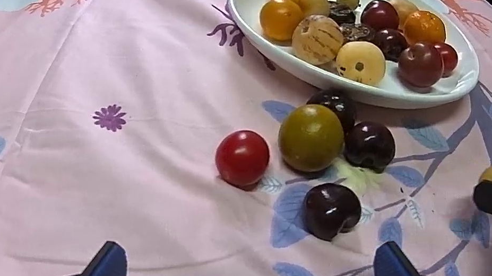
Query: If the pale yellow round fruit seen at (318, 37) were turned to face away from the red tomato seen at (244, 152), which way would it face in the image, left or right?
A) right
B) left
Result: A
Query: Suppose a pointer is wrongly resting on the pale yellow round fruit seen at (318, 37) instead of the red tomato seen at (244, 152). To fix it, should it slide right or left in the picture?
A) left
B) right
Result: A
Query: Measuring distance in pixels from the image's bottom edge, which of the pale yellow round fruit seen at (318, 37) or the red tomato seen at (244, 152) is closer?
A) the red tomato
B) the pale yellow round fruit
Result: A
